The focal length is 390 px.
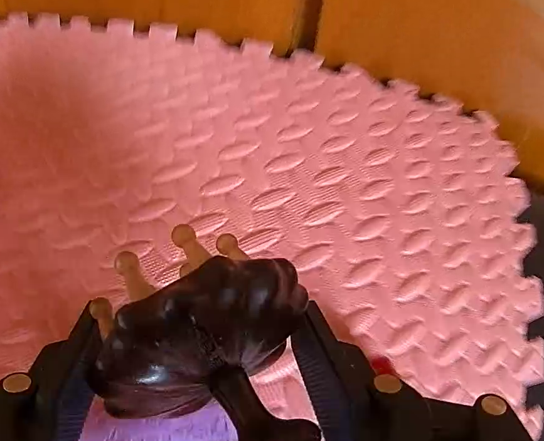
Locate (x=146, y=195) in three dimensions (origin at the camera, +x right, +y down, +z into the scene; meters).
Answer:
(-0.074, -0.015, 0.218)

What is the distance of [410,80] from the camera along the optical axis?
324 mm

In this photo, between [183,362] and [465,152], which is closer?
[183,362]

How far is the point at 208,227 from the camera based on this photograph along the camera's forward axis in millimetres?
213

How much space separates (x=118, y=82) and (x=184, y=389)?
259 millimetres

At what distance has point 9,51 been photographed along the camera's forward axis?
0.931 feet

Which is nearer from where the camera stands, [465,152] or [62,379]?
[62,379]

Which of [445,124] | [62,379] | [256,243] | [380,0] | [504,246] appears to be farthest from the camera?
[445,124]

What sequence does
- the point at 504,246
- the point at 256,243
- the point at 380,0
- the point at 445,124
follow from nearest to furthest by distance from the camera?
the point at 256,243, the point at 504,246, the point at 380,0, the point at 445,124

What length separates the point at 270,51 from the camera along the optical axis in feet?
1.05

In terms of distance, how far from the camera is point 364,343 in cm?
19.1

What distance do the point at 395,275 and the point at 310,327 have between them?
133 mm

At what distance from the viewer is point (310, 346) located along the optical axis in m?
0.10

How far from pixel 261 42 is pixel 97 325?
1.000ft

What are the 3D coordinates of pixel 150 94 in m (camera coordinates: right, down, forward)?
(-0.089, -0.095, 0.268)

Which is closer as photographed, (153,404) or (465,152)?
(153,404)

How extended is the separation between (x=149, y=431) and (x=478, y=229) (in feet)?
0.77

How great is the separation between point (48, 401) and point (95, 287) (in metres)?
0.13

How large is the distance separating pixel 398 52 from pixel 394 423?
31.4 cm

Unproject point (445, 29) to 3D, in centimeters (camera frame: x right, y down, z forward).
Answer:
(15.3, -15.6, 27.4)

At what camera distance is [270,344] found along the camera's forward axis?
0.09 metres

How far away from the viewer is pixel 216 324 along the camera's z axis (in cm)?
8.4

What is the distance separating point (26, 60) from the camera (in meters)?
0.28
